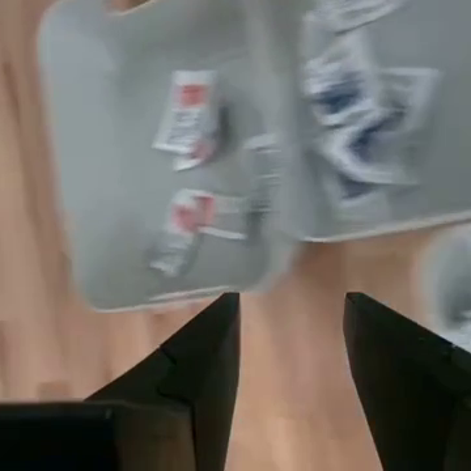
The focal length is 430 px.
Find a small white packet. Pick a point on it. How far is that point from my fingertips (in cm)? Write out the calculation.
Where the fingertips would meet: at (299, 308), depth ≈ 10.9 cm
Small white packet: at (187, 132), depth ≈ 30.9 cm
Ahead = object depth - fingertip depth = 30.9 - 10.9 = 20.0 cm
Right of the fingertips ≈ -6.2 cm
Down from the fingertips ≈ -9.4 cm
Straight-line distance = √(ahead² + right² + down²) = √(20.0² + (-6.2)² + (-9.4)²) = 23.0 cm
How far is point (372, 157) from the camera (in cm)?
25.4
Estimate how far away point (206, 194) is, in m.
0.309
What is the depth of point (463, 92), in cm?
24.8
